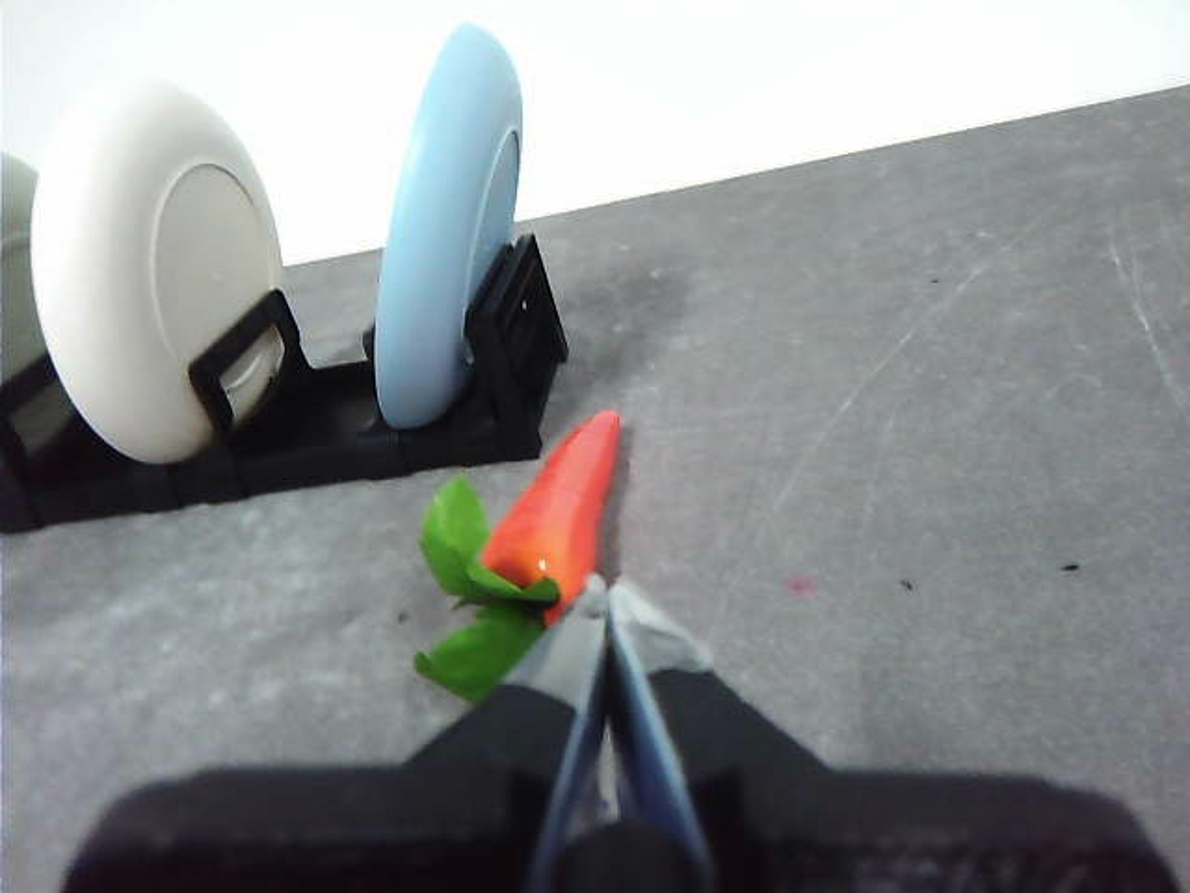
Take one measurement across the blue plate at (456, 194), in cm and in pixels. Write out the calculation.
Real size: about 17.9 cm
Edge pixels: (408, 426), (493, 37)
Size in pixels = sqrt((493 - 408)^2 + (426 - 37)^2) = 398 px
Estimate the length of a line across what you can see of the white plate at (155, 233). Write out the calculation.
Real size: about 18.1 cm
Edge pixels: (156, 84), (156, 462)
Size in pixels = 462 - 84 = 378 px
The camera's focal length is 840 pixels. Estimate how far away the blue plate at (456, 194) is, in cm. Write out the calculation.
Distance = focal length * real size / size in pixels = 840 * 17.9 / 398 = 37.8 cm
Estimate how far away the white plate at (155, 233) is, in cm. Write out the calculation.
Distance = focal length * real size / size in pixels = 840 * 18.1 / 378 = 40.2 cm
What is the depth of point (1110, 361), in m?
0.38
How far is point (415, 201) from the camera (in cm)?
33.6
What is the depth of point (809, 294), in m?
0.51
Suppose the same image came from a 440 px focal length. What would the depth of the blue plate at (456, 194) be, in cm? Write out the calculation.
Distance = focal length * real size / size in pixels = 440 * 17.9 / 398 = 19.8 cm
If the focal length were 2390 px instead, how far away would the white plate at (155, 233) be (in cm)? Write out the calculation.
Distance = focal length * real size / size in pixels = 2390 * 18.1 / 378 = 114.4 cm
